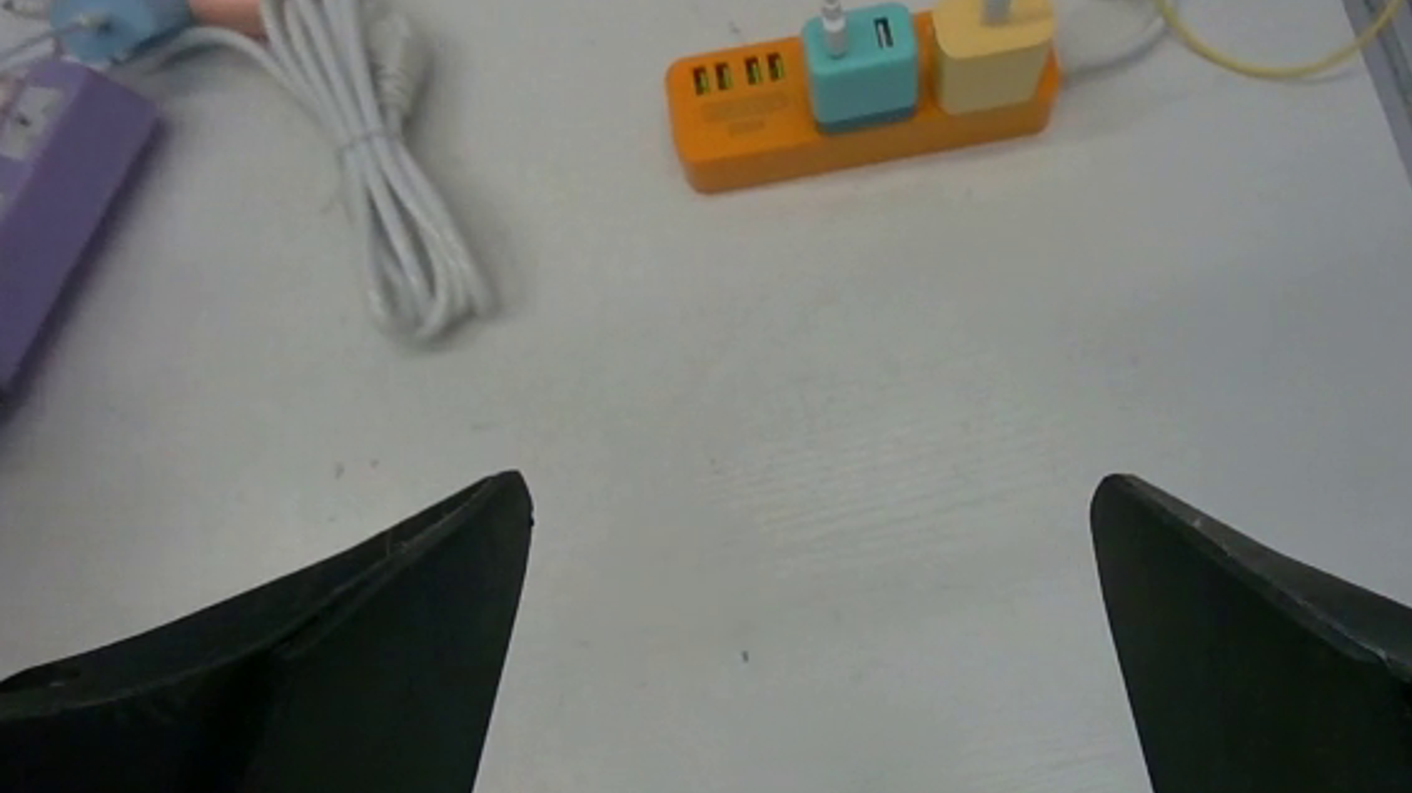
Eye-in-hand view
<question>In a left-right mirrored copy of the photo, which side of the orange strip at [749, 118] is the yellow plug at [994, 48] on, left or right?</question>
<answer>left</answer>
<question>Measuring x from the photo's centre, increasing to the left, is the yellow plug at [994, 48]'s horizontal error negative or positive?</question>
<answer>negative</answer>
